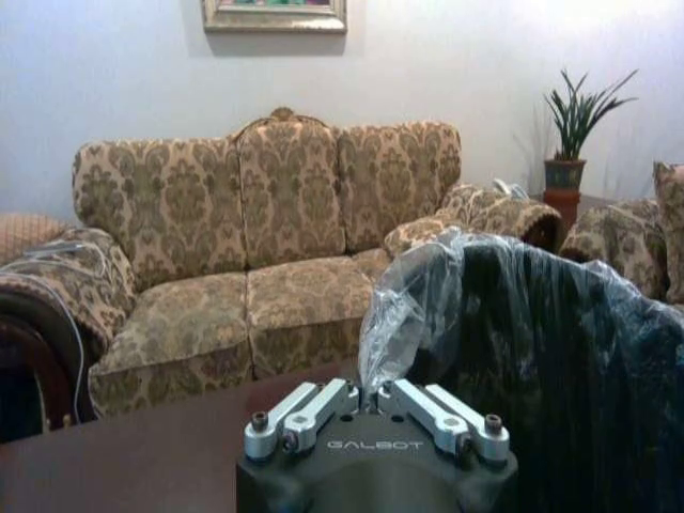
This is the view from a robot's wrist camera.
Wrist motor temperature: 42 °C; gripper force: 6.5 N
Query: Depth estimate for the surface at (x=389, y=392), please. I need it in mm. A rough figure will do. Answer in JSON.
Result: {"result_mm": 198}
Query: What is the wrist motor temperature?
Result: 42 °C
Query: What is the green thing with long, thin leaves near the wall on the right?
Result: It is a potted plant.
Query: How far off is the crinkled grey bag located at (x=412, y=306) from whoever took this picture, in mm? A rough figure will do. Answer in JSON.
Result: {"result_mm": 259}
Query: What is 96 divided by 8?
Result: 96 divided by 8 is 12.
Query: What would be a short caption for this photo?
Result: Robot gripper in a living room
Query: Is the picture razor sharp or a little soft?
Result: A little soft
